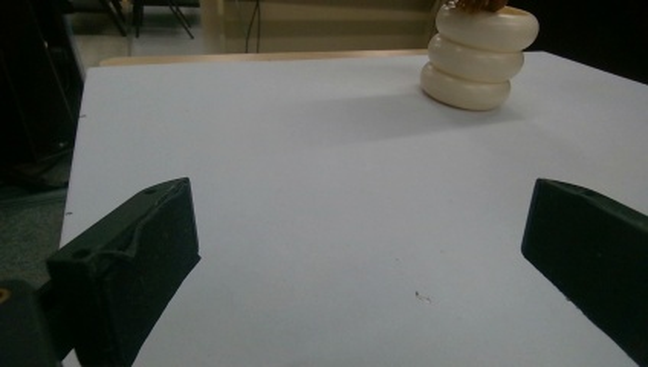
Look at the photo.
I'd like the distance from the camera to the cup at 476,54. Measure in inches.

13.2 inches

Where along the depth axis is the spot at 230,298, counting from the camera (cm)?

14.8 centimetres

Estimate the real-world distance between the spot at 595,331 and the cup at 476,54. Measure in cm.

27.2 centimetres

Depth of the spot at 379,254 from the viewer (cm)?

18.1 centimetres

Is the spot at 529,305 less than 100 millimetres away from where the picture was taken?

No

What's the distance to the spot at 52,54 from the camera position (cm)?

115.9 centimetres

